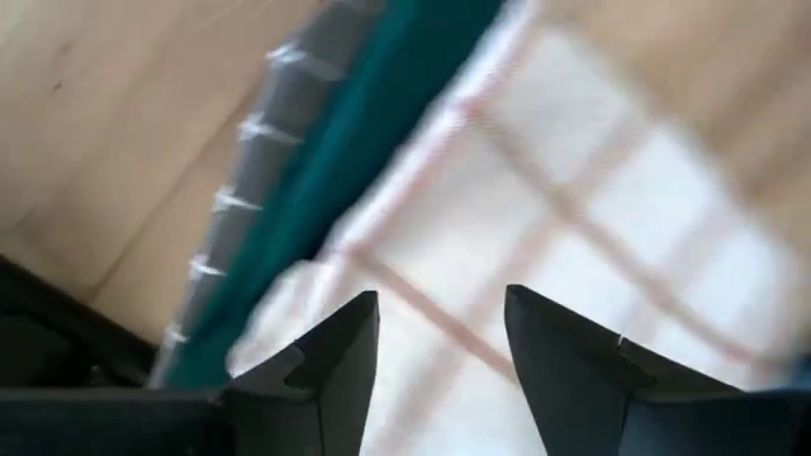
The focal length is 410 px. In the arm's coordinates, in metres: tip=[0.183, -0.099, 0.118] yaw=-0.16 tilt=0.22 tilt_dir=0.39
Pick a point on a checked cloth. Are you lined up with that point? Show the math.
Checked cloth: pixel (545, 202)
Where the gripper would land: (385, 212)
Offset right in the image: about 0.099 m
Offset up in the image: about 0.004 m
Image right, in the arm's axes = (cos(yaw), sin(yaw)) = (cos(-0.16), sin(-0.16)) = (0.987, -0.159)
Image up, in the arm's axes = (-sin(yaw), cos(yaw)) = (0.159, 0.987)
Move = offset right * image right + offset up * image up = 0.099 * (0.987, -0.159) + 0.004 * (0.159, 0.987) = (0.098, -0.012) m
New position = tip + move = (0.183, -0.099) + (0.098, -0.012) = (0.281, -0.111) m
Length of the move = sqrt(0.098^2 + (-0.012)^2) = 0.099 m
Lined up (within 0.02 m)? 0.099 >= 0.02, so no
